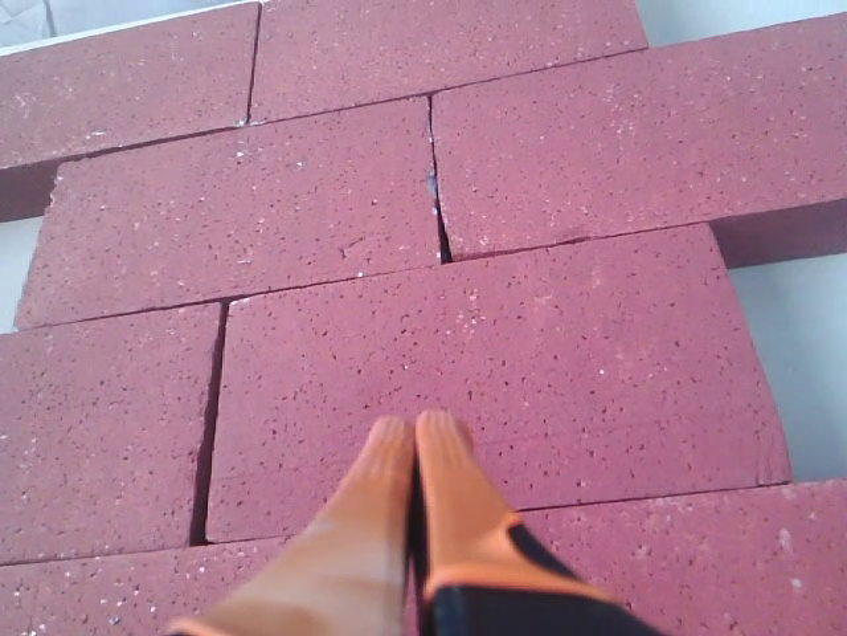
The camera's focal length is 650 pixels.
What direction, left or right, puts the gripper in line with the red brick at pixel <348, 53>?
left
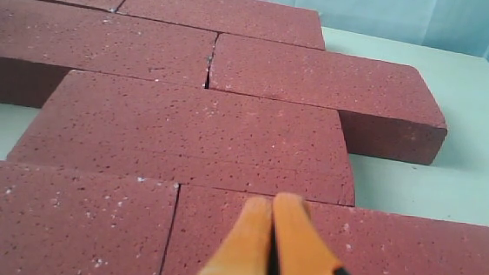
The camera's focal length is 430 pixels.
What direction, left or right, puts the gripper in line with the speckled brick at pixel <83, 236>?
left
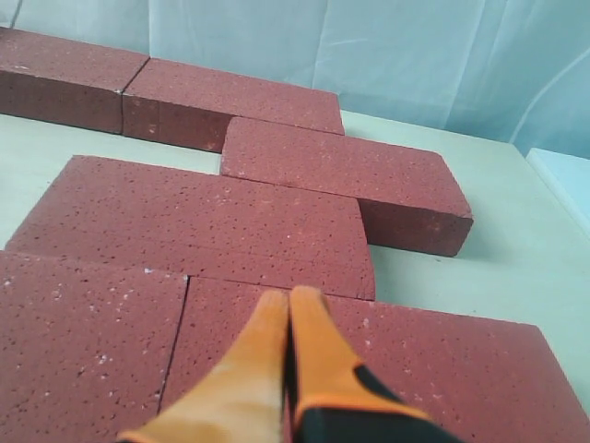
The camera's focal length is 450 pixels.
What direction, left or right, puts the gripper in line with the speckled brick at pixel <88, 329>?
left
